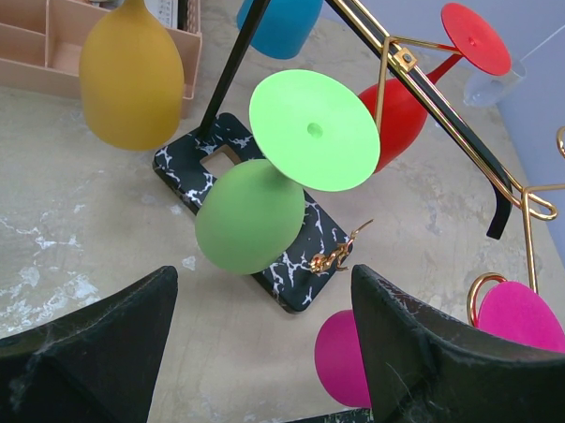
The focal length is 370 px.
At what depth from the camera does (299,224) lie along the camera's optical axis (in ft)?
0.915

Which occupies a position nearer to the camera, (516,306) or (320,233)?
(516,306)

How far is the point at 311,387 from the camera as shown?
425 mm

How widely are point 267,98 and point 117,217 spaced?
29.2 cm

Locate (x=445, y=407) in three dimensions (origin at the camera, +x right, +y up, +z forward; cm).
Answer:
(3.0, -3.6, 6.6)

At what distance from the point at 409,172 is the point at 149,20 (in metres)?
0.525

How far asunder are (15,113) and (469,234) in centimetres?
70.7

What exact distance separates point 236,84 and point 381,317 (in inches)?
20.60

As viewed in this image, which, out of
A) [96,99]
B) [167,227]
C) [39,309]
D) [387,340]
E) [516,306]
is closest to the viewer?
[387,340]

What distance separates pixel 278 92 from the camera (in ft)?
0.626

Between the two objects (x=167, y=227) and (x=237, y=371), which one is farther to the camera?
(x=167, y=227)

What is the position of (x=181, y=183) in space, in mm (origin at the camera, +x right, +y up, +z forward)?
(-121, 33, 437)

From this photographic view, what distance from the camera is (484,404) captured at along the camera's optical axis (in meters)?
0.054

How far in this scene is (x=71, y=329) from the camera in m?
0.082

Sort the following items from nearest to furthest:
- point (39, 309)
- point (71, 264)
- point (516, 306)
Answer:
point (516, 306) < point (39, 309) < point (71, 264)

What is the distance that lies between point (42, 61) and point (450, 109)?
0.446 m

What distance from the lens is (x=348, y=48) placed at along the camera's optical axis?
73.2cm

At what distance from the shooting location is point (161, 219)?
0.430 meters

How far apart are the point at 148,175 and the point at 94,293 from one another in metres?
0.151

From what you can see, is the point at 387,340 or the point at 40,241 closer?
the point at 387,340

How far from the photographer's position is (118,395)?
9.4cm

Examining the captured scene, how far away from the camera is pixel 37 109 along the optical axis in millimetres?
419

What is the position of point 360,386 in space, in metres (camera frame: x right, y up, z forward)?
(0.061, -0.137, 0.283)
